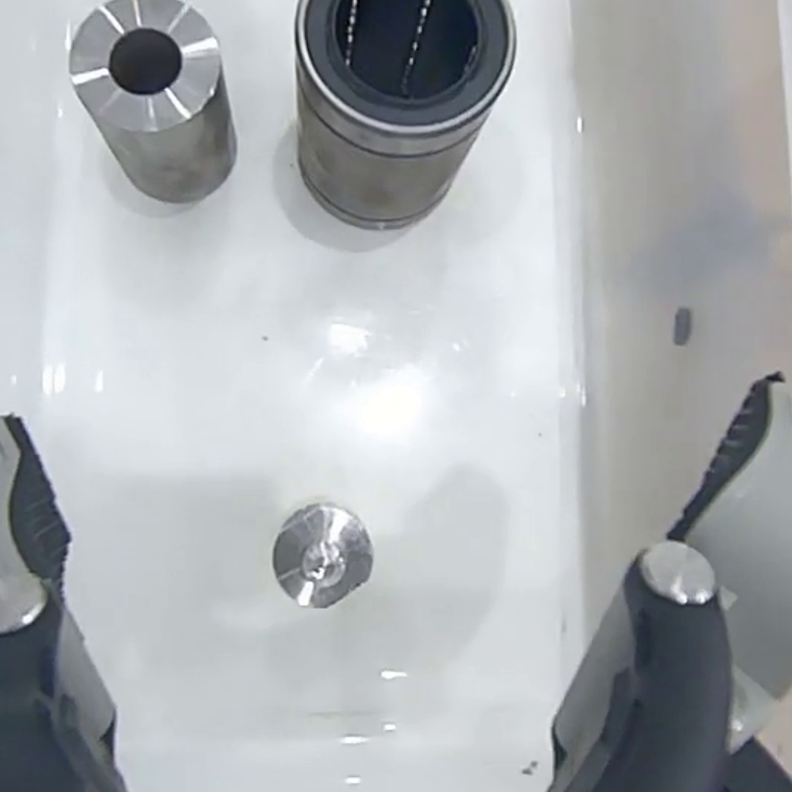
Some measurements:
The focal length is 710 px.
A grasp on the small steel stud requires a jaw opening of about 25 mm.
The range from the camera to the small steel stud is 169 mm.
